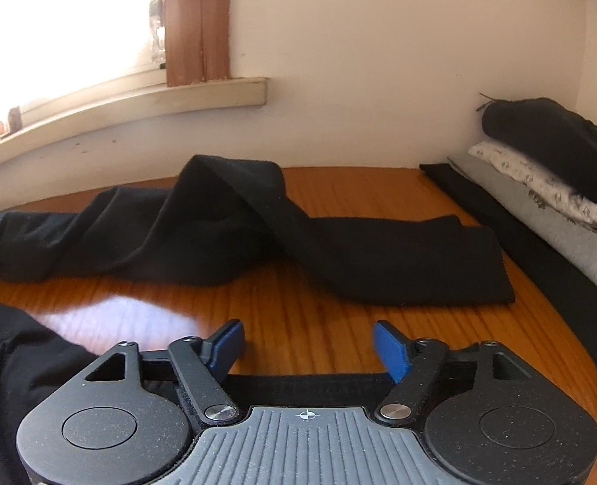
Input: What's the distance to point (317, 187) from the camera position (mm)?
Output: The camera sees point (317, 187) at a depth of 321 mm.
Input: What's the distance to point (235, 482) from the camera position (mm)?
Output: The camera sees point (235, 482) at a depth of 39 mm.
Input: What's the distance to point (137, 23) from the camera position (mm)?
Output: The camera sees point (137, 23) at a depth of 297 mm.
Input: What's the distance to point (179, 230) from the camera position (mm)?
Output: The camera sees point (179, 230) at a depth of 186 mm.
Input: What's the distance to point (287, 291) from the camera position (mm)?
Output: The camera sees point (287, 291) at a depth of 201 mm.
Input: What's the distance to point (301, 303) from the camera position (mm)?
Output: The camera sees point (301, 303) at a depth of 193 mm.
